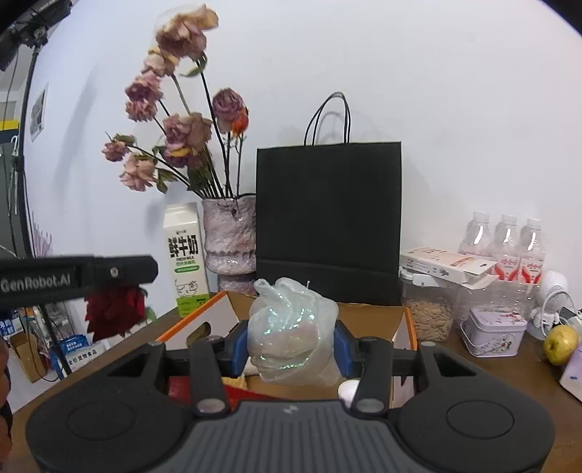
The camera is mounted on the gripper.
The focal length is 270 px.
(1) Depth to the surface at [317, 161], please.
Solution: 40.9 cm
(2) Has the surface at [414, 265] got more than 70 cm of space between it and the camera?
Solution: No
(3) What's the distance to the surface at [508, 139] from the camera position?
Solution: 35.0 cm
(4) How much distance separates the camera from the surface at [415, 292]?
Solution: 41.4 cm
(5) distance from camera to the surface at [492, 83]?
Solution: 32.5 cm
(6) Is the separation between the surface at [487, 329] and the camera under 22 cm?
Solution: No
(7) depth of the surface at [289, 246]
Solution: 46.6 cm
